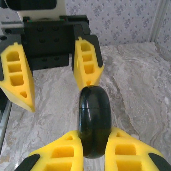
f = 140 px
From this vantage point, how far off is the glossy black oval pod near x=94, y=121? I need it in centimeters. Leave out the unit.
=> 7.9
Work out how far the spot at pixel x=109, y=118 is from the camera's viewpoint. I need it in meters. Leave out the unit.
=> 0.084
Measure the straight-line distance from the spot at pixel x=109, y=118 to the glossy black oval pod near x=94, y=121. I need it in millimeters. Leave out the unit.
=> 10
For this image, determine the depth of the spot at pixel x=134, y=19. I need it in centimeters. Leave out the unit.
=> 73.2
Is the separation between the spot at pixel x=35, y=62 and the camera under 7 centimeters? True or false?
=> false
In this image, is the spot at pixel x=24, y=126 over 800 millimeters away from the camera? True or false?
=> false
